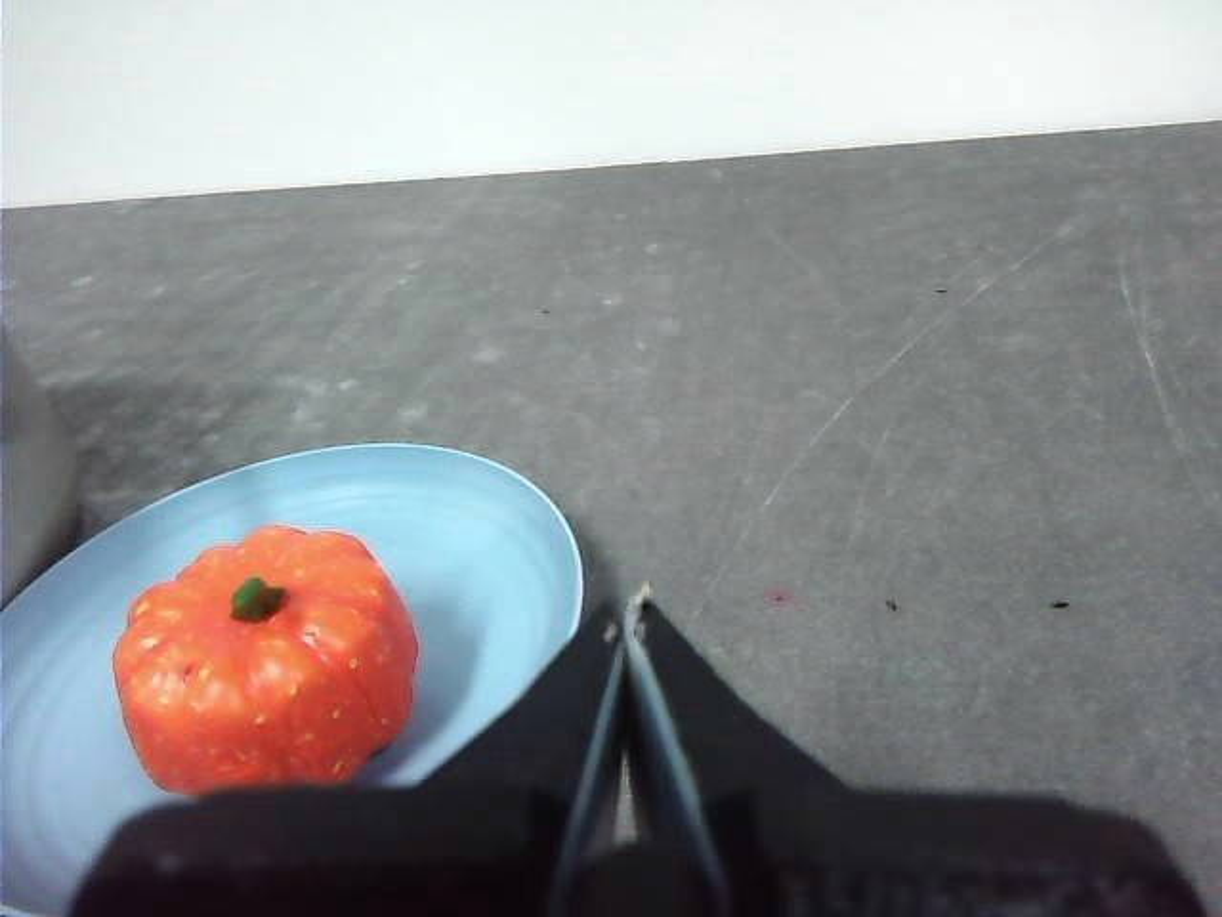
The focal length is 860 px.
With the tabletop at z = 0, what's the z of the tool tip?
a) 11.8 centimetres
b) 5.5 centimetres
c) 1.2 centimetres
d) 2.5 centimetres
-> a)
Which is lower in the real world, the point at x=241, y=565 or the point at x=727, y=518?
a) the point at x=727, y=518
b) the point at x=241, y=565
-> a)
